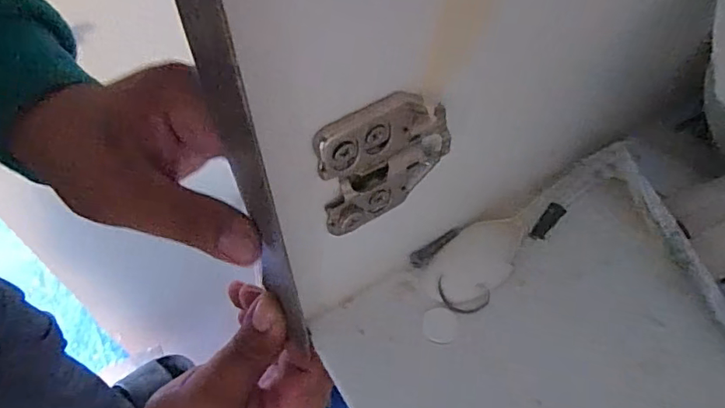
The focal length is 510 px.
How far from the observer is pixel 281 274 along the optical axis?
24.9 cm

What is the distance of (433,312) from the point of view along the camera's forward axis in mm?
229

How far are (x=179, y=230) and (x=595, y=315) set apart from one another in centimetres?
18.4

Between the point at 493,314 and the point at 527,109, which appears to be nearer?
the point at 493,314

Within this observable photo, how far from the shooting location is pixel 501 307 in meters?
0.230

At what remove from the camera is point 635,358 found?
0.215 meters

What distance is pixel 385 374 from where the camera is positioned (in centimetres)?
21.6

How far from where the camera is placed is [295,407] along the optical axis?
242 millimetres

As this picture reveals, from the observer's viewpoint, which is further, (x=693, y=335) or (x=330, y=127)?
(x=693, y=335)

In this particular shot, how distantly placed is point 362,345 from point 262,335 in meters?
0.056

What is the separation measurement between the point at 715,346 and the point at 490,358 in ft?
0.296

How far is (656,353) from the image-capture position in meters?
0.215

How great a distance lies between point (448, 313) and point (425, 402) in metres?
0.040

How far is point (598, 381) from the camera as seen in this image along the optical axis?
0.687ft

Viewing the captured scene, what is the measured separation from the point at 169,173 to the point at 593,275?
0.638 ft

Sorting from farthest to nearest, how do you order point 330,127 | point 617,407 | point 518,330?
point 518,330
point 617,407
point 330,127

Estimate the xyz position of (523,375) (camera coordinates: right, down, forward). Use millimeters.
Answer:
(66, 71, 212)

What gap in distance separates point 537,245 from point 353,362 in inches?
4.07

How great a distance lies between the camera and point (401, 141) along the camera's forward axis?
0.559ft

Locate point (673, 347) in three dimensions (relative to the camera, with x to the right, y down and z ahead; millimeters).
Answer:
(128, 59, 216)

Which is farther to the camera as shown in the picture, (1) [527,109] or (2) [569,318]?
(1) [527,109]

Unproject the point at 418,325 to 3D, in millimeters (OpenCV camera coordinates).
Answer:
(24, 54, 226)

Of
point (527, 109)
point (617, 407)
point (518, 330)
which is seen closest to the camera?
point (617, 407)
